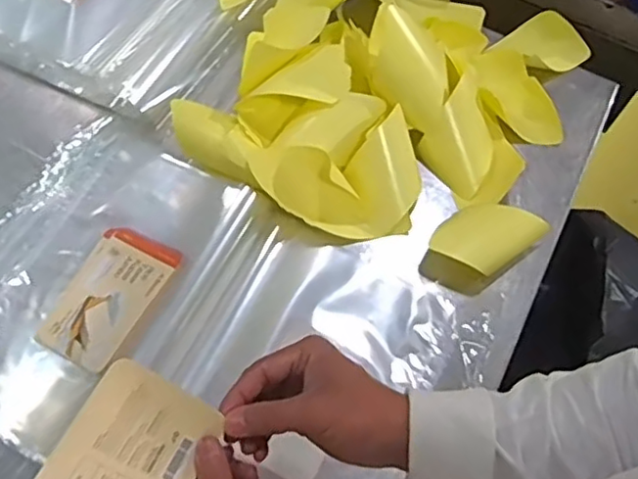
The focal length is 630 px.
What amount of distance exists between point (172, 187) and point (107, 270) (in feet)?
0.351

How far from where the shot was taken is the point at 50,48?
75.2 centimetres

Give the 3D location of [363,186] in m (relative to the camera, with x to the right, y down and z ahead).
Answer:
(0.048, -0.058, 0.674)

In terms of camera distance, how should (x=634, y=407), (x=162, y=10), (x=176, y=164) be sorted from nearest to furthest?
(x=634, y=407), (x=176, y=164), (x=162, y=10)

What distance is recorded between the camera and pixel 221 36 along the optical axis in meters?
0.747

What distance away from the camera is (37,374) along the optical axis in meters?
0.617

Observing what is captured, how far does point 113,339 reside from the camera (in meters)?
0.618

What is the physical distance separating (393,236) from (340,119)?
0.458 feet

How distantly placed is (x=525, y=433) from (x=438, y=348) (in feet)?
0.733

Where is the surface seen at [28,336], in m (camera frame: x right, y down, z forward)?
(-0.277, 0.091, 0.632)

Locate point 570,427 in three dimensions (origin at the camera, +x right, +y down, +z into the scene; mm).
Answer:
(164, 122, 410)

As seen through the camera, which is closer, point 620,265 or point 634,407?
point 634,407

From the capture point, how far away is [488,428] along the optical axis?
0.413 metres

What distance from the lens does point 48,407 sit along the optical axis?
0.604 metres

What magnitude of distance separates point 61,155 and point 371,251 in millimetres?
361

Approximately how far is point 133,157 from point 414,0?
0.411 m

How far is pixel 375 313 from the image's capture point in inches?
25.42

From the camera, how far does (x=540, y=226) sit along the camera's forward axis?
2.102ft

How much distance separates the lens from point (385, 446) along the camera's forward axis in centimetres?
42.6

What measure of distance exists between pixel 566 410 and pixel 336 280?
0.954ft

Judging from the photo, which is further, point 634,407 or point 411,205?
point 411,205

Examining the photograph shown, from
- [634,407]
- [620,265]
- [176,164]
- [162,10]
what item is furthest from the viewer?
[620,265]

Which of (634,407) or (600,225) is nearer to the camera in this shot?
(634,407)
